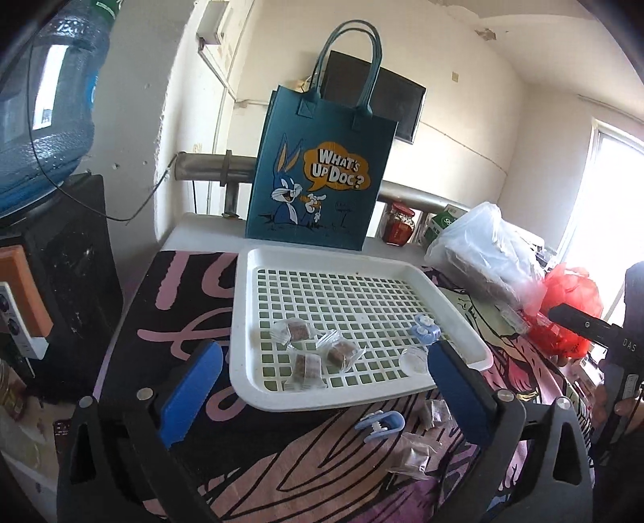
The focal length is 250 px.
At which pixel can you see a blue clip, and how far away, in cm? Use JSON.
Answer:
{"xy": [424, 328], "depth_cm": 30.7}

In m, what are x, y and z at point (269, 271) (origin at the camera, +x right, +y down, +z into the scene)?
(-0.080, 0.003, 0.357)

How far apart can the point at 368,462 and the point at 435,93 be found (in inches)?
83.63

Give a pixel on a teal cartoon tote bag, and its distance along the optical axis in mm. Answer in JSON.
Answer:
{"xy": [322, 172], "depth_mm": 457}

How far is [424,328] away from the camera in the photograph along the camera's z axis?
0.307m

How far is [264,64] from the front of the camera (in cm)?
107.9

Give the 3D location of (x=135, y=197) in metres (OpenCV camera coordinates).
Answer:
(-0.327, -0.125, 0.323)

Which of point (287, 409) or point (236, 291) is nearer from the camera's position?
point (287, 409)

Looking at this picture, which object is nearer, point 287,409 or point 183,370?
point 183,370

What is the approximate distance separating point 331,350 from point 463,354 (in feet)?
0.660

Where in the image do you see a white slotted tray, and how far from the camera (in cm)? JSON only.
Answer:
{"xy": [242, 322], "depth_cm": 22.5}

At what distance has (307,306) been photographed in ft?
1.018

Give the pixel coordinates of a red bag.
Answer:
(573,301)

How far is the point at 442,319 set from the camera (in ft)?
1.149

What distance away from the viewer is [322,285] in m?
0.360

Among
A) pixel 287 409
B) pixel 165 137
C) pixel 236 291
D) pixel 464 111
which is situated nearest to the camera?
pixel 287 409

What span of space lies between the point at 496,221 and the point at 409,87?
1486 millimetres

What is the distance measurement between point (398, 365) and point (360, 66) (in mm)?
1669

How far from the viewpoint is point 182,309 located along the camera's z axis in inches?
10.07

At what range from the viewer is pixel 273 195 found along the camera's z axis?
1.471 feet

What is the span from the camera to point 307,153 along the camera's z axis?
0.430 metres
